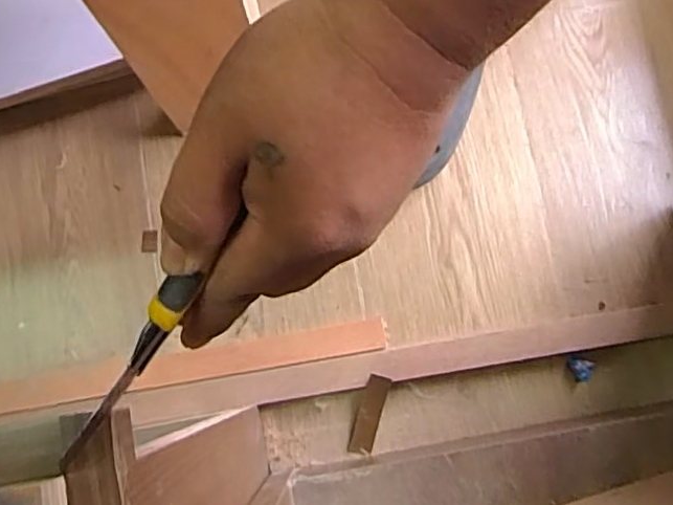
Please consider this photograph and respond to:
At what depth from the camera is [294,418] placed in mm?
622

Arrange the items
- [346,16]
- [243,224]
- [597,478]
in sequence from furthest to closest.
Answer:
[597,478]
[243,224]
[346,16]

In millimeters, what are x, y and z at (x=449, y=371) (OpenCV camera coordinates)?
(108, 113, 613)

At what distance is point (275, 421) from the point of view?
0.621 metres

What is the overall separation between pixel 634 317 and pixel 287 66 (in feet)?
1.801

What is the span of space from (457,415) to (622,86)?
0.384m

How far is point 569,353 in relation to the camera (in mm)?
622

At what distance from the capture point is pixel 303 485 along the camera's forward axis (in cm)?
54.9

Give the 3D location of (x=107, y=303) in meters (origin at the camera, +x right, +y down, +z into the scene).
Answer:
(-0.230, 0.051, 0.648)

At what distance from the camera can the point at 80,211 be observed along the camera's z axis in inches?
26.13

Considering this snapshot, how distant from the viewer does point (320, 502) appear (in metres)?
0.540

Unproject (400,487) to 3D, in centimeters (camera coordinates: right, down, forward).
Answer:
(5.3, 19.6, 53.6)

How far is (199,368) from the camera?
24.75 inches

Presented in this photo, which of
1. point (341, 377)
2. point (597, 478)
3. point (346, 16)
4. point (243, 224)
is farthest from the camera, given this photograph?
point (341, 377)

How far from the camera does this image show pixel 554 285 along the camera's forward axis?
2.092ft

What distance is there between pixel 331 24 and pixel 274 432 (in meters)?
0.496

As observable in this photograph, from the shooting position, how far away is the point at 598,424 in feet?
1.786

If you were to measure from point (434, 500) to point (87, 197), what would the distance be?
44.9cm

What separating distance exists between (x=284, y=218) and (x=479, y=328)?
0.464 metres

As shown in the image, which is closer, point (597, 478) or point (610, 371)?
point (597, 478)

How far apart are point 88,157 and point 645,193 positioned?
1.891 feet

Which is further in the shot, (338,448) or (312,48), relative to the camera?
(338,448)
